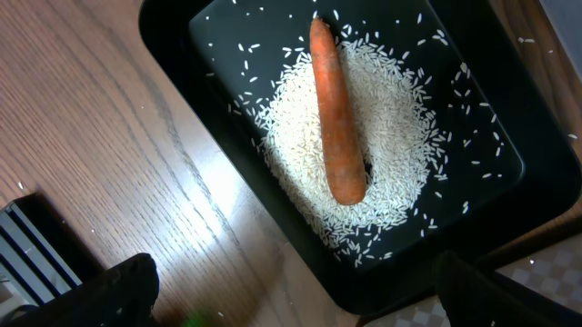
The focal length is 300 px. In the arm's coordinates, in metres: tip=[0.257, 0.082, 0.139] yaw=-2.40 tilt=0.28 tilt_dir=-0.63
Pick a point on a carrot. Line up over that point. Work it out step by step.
Carrot: at (342, 153)
Going straight down, the gripper lands at: (302, 172)
Offset right in the picture ~ 0.029 m
Offset up in the picture ~ 0.020 m
Picture right, in the arm's axes = (cos(yaw), sin(yaw)) = (cos(-2.40), sin(-2.40)) = (-0.737, -0.675)
Picture up, in the arm's axes = (-sin(yaw), cos(yaw)) = (0.675, -0.737)
Move = offset right * picture right + offset up * picture up = 0.029 * (-0.737, -0.675) + 0.020 * (0.675, -0.737) = (-0.008, -0.034) m
New position = tip + move = (0.257, 0.082) + (-0.008, -0.034) = (0.249, 0.048) m
Length of the move = sqrt((-0.008)**2 + (-0.034)**2) = 0.035 m
Already lined up (within 0.02 m)? 0.035 >= 0.02, so no
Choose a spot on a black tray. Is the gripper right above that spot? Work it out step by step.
Black tray: at (518, 201)
Going straight down, the gripper lands at: (302, 172)
Offset right in the picture ~ 0.165 m
Offset up in the picture ~ -0.015 m
Picture right, in the arm's axes = (cos(yaw), sin(yaw)) = (cos(-2.40), sin(-2.40)) = (-0.737, -0.675)
Picture up, in the arm's axes = (-sin(yaw), cos(yaw)) = (0.675, -0.737)
Move = offset right * picture right + offset up * picture up = 0.165 * (-0.737, -0.675) + (-0.015) * (0.675, -0.737) = (-0.132, -0.100) m
New position = tip + move = (0.257, 0.082) + (-0.132, -0.100) = (0.125, -0.018) m
Length of the move = sqrt((-0.132)**2 + (-0.100)**2) = 0.166 m
Lined up (within 0.02 m)? 0.166 >= 0.02, so no
